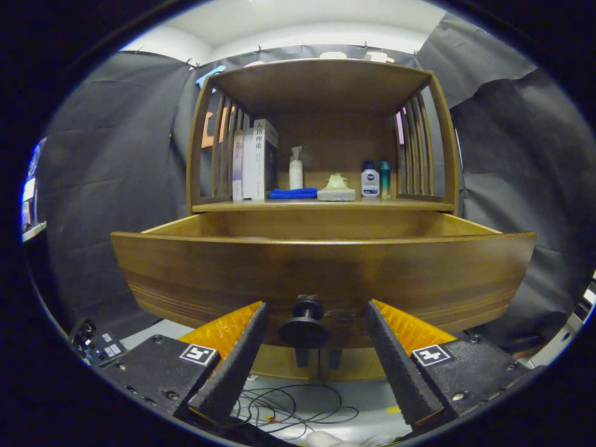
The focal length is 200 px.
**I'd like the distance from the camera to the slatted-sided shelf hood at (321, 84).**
42 cm.

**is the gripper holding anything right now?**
no, its jaws are open and there's nothing gripped between them.

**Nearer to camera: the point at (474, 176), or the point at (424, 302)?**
The point at (424, 302).

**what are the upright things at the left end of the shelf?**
they're thick books standing on end.

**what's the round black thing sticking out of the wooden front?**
a drawer knob

